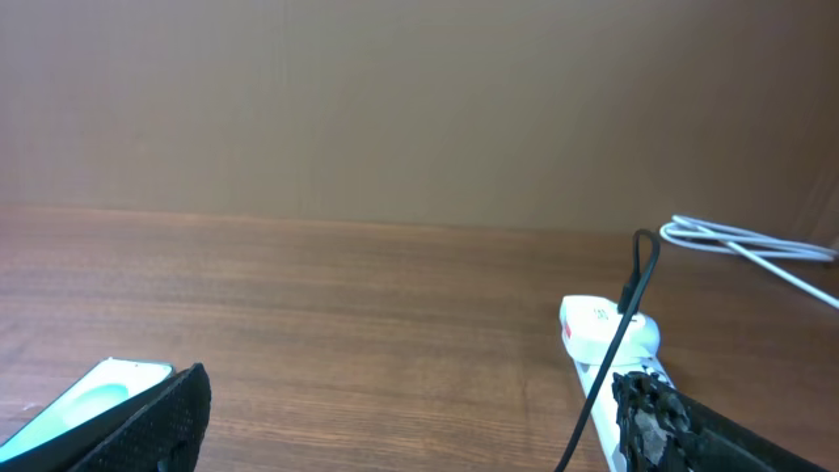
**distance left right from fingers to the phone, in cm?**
left: 23.7 centimetres

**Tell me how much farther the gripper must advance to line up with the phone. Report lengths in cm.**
18.6 centimetres

